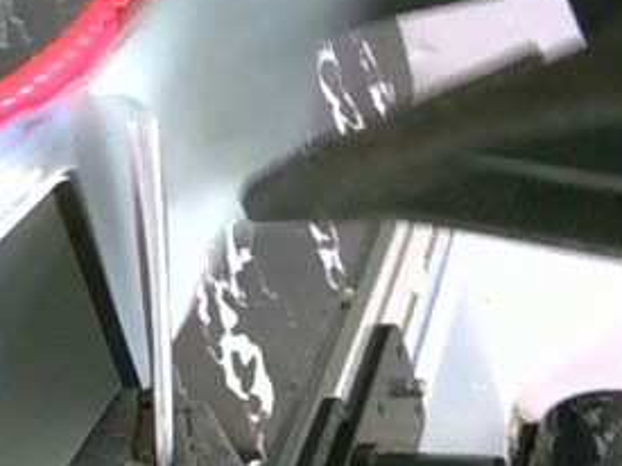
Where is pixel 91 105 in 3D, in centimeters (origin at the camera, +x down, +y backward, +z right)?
(-1.8, -13.7, -3.1)

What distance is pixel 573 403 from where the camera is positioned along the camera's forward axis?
1.266 feet

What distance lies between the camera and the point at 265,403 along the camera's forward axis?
36.1cm

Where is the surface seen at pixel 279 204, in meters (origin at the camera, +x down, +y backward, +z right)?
(-0.005, -0.173, -0.006)

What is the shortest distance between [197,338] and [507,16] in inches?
13.01

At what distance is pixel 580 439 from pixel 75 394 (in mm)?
258

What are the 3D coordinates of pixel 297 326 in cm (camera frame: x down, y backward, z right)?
(3.8, -39.4, -0.6)

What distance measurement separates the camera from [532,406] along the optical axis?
2.467ft

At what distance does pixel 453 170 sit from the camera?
17.3 centimetres

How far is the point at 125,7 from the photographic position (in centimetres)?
14.6

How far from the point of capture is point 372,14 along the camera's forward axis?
19.7 centimetres

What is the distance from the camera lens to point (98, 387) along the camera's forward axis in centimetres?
16.5

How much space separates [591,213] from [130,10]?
0.094 metres

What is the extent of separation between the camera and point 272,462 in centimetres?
36.2

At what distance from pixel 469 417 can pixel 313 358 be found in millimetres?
248

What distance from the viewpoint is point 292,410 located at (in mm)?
384

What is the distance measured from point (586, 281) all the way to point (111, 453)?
0.601m
